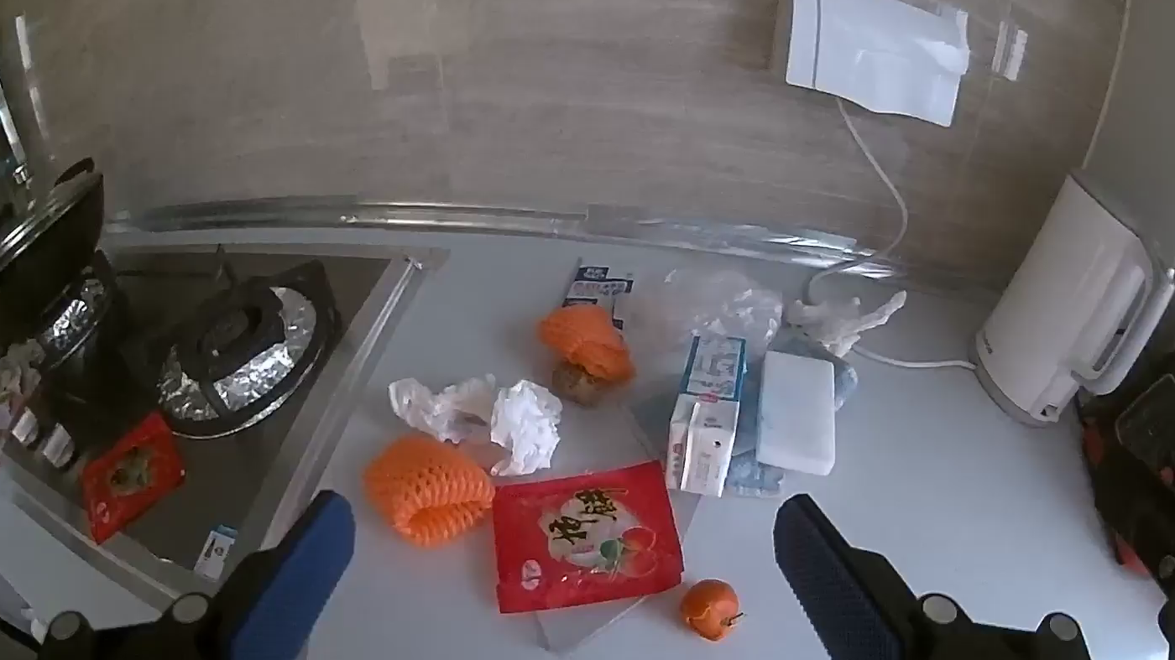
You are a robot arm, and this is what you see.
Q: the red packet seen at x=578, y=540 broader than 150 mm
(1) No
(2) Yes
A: 1
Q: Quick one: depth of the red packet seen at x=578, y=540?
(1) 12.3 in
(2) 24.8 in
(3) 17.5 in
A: 1
